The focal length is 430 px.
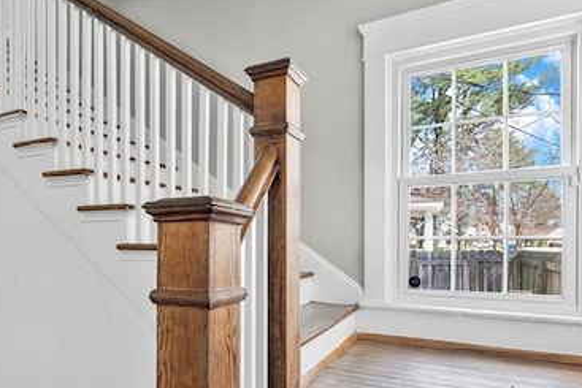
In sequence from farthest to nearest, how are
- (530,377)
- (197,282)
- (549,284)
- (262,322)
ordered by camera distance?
(549,284)
(530,377)
(262,322)
(197,282)

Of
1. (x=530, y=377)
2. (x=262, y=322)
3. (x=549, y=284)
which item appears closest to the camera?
(x=262, y=322)

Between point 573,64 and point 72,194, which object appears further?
point 573,64

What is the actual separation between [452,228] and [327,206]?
2.31ft

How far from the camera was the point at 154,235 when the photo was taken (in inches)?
73.1

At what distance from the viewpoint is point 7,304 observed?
2.05 metres

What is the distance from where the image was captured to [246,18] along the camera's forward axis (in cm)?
300

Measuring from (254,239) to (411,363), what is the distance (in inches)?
45.2

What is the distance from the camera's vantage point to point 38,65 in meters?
2.12

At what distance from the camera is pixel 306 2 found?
284 centimetres

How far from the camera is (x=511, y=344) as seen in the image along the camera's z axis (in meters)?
2.22

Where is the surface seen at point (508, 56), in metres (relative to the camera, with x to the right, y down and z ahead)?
(1.10, -0.69, 2.48)

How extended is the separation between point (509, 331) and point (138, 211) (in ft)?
6.24

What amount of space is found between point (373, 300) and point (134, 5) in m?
2.86

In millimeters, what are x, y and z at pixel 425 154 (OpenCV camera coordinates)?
(744, -204, 2582)

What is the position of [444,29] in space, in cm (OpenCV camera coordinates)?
(79, -84, 249)

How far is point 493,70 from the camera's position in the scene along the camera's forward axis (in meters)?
2.51

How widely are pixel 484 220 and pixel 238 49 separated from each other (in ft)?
6.16

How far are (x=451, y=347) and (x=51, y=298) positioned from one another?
2052 mm

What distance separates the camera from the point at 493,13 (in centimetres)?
241

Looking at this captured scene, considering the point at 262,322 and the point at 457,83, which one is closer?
the point at 262,322

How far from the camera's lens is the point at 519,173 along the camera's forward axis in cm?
237

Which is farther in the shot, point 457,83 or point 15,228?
point 457,83
